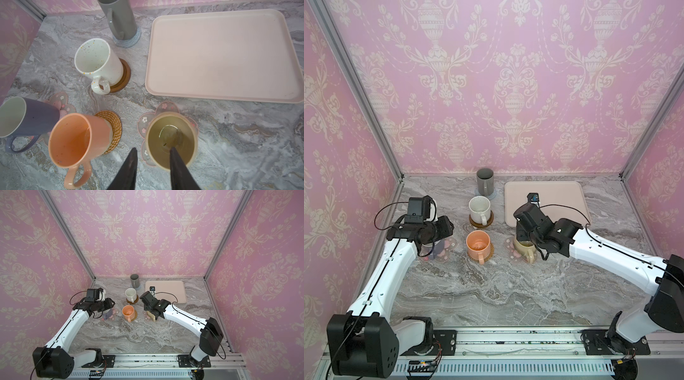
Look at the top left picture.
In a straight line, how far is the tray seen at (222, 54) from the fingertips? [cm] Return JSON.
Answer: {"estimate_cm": 33.2}
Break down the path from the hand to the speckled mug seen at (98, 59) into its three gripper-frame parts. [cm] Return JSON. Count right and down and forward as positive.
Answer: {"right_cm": -15.3, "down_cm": -2.9, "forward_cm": 25.6}
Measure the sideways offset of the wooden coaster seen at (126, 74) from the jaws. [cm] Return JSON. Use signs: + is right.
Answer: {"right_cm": -7.5}
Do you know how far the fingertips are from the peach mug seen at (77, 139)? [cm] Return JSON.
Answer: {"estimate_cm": 25.7}
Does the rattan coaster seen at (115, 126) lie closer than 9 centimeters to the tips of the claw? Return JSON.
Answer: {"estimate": false}
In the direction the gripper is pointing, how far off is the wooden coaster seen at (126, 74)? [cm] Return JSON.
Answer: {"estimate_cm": 25.4}
